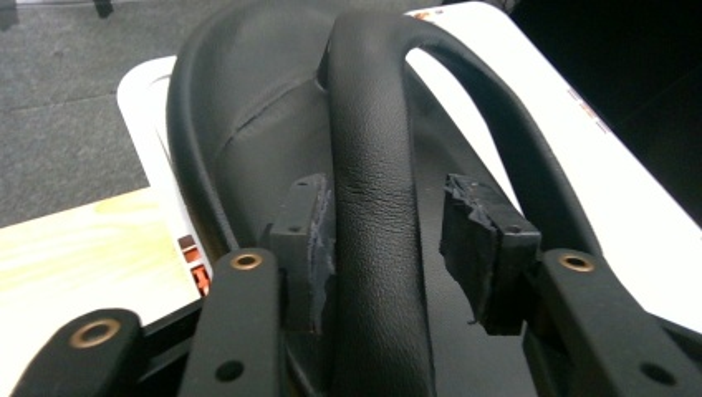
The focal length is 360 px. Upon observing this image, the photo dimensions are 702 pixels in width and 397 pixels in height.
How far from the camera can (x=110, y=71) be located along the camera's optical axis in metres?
1.076

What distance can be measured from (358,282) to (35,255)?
11.59 inches

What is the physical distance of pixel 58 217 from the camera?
28.0 cm

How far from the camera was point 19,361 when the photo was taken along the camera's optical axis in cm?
23.7

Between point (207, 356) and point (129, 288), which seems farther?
point (129, 288)

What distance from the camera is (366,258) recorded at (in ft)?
0.304

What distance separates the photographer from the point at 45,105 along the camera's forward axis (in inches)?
38.73

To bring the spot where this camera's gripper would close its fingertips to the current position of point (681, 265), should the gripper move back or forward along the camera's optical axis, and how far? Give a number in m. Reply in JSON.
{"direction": "forward", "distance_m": 0.073}

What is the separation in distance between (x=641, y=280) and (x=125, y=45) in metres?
1.392

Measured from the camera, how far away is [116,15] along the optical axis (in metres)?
1.175

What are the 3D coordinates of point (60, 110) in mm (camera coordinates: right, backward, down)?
(-807, -988, -247)

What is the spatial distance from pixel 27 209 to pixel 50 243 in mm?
809

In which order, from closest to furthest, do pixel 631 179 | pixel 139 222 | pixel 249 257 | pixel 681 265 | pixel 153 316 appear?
pixel 249 257, pixel 681 265, pixel 631 179, pixel 153 316, pixel 139 222

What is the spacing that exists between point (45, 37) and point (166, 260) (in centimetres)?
122.8

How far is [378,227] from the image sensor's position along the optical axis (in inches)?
3.77

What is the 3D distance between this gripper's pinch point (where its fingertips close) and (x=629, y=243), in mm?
153

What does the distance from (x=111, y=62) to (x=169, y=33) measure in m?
0.210

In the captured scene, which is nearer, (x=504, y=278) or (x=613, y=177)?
(x=504, y=278)

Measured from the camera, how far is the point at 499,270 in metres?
0.076

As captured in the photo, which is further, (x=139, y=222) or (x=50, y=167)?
(x=50, y=167)

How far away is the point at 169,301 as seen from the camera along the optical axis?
0.273m

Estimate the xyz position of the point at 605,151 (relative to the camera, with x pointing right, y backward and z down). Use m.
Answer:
(0.150, -0.211, -0.028)

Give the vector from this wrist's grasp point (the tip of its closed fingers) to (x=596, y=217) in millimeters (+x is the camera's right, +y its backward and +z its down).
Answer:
(120, -78, 8)

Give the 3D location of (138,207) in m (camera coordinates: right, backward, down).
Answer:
(-0.177, -0.297, 0.007)

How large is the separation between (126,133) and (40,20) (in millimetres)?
491

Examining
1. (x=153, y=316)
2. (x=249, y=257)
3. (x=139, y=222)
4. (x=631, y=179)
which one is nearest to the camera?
(x=249, y=257)

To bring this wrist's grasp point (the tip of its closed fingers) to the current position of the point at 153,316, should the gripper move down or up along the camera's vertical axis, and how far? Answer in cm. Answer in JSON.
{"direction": "down", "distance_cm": 8.6}
